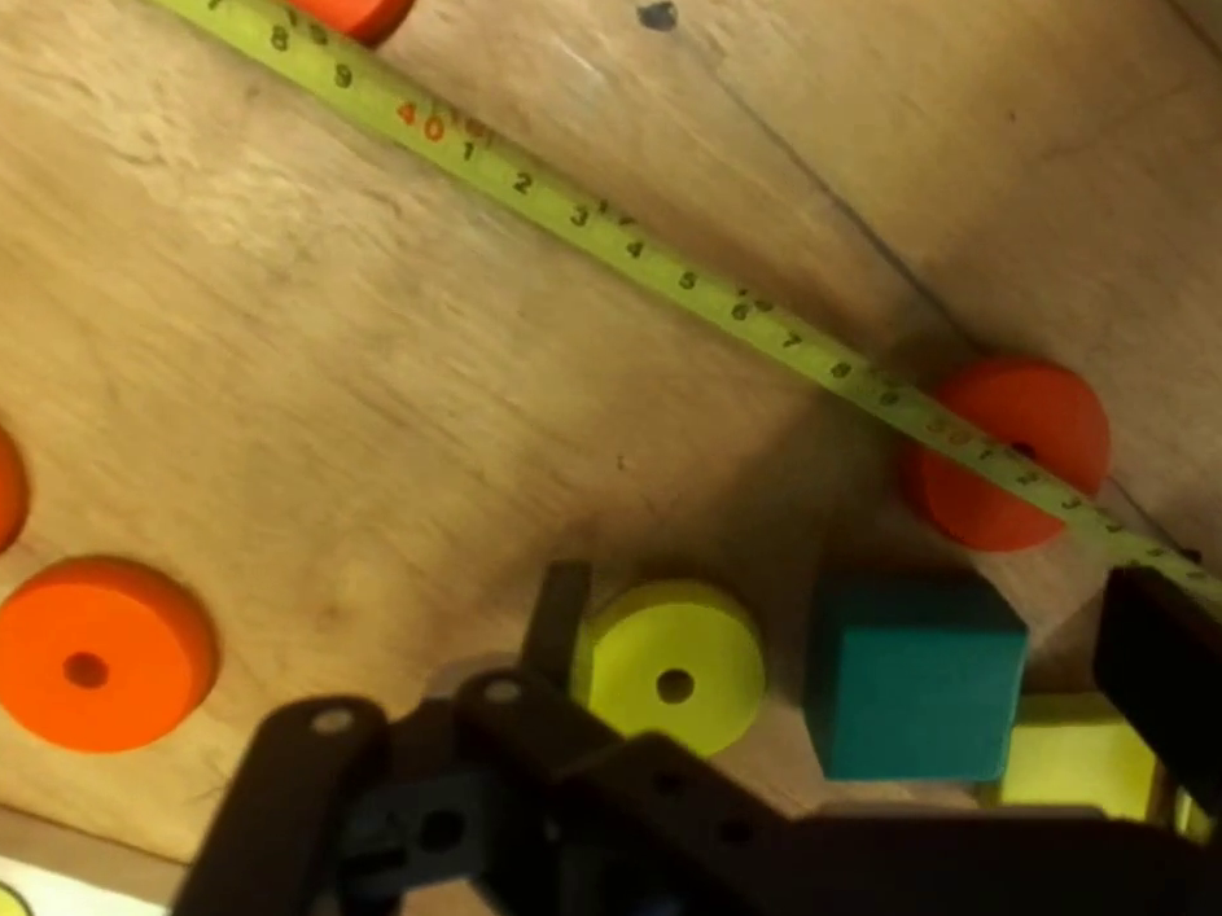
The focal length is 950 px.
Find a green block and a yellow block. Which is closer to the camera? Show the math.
Green block: at (918, 636), depth ≈ 16.5 cm
Yellow block: at (1078, 755), depth ≈ 19.2 cm
Comparison: 16.5 < 19.2
Answer: green block
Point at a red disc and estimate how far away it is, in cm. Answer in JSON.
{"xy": [1026, 399], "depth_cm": 16.6}
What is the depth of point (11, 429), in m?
0.165
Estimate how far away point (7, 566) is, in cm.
17.4
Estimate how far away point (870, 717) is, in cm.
16.9
